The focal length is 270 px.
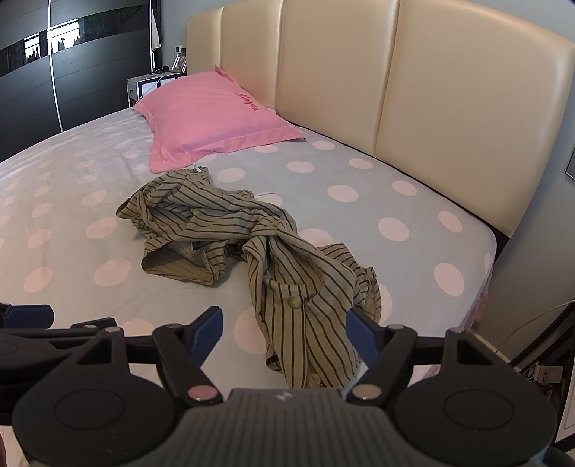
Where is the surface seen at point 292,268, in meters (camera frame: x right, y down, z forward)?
(0.006, 0.043, 0.342)

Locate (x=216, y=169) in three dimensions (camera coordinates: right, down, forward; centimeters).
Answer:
(-17.9, -16.3, 67.6)

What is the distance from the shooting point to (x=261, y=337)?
32.0 cm

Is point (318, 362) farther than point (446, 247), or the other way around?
point (446, 247)

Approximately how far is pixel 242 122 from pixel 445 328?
722 millimetres

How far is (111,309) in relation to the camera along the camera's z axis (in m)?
0.334

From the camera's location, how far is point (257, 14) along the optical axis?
0.849m

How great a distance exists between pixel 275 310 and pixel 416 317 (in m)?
0.203

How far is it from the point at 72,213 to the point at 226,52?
103.0 centimetres

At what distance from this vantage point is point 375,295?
369 millimetres

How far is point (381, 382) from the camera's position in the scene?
0.197 feet

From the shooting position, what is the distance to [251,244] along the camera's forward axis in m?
0.357

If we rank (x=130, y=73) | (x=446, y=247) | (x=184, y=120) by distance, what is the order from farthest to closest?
(x=130, y=73), (x=184, y=120), (x=446, y=247)

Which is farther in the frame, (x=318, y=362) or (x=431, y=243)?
(x=431, y=243)

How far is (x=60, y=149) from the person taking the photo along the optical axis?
2.850ft

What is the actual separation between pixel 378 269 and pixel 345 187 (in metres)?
0.256

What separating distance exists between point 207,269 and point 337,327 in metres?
0.215

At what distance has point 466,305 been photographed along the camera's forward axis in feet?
1.220

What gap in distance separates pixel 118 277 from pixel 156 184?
0.526 feet

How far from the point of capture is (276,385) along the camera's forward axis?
27.3 cm

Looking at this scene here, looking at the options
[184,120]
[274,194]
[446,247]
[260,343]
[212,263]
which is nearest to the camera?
[260,343]

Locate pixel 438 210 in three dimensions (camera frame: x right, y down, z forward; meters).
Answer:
(0.341, -0.055, 0.564)

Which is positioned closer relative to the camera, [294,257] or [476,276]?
[294,257]
